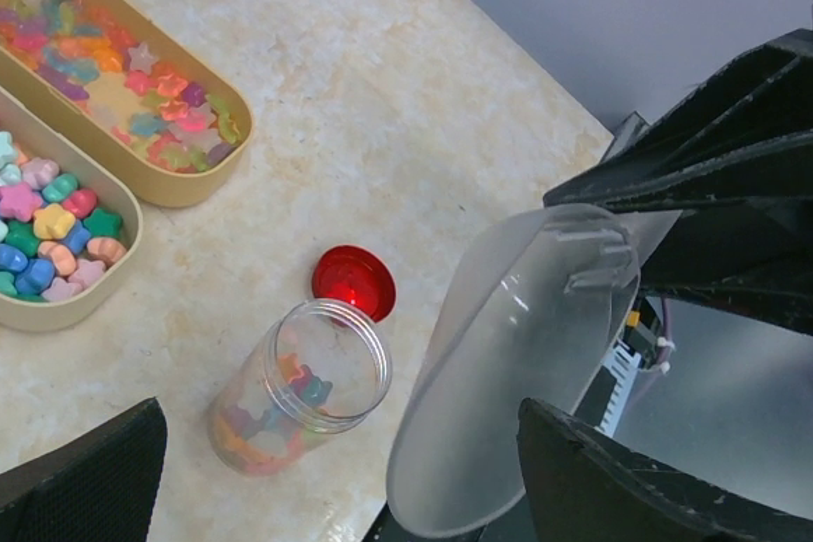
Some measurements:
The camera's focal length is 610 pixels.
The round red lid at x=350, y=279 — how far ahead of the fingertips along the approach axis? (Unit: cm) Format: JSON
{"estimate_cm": 24.5}

